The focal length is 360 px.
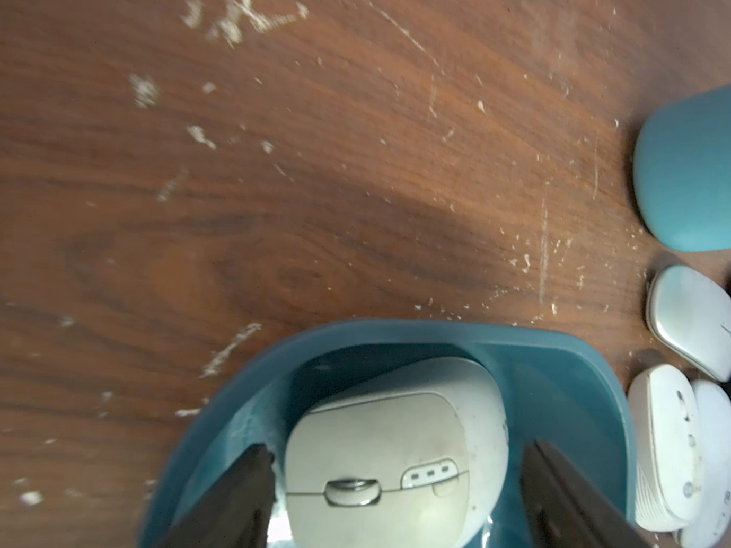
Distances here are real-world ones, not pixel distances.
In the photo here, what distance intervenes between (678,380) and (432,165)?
21.0 cm

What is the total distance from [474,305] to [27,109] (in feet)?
0.615

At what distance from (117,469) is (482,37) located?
0.787ft

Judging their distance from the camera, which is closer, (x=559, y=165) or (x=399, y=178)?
(x=399, y=178)

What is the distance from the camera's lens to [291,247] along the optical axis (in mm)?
150

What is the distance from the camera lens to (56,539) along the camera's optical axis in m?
0.125

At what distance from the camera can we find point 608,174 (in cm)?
22.2

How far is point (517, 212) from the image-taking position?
0.194m

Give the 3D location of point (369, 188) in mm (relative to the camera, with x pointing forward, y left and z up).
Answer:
(162, -3, 37)

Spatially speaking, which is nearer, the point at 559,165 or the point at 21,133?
the point at 21,133

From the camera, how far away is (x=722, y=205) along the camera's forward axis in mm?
186

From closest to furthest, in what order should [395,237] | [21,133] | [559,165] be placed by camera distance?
[21,133]
[395,237]
[559,165]

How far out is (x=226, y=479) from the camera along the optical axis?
8.5cm

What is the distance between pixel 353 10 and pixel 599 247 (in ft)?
0.633

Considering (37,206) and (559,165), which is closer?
(37,206)

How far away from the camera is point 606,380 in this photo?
0.124 m

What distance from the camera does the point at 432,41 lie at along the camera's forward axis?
17.3cm

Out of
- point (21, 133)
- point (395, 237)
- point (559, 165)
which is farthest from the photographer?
point (559, 165)

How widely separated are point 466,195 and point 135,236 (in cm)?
14.4

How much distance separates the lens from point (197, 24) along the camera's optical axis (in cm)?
13.6

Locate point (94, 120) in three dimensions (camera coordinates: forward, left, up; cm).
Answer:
(12.6, 9.1, 4.9)

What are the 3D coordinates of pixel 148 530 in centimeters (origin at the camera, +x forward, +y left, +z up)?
(7.8, 4.4, -4.9)

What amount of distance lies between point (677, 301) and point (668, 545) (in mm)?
168
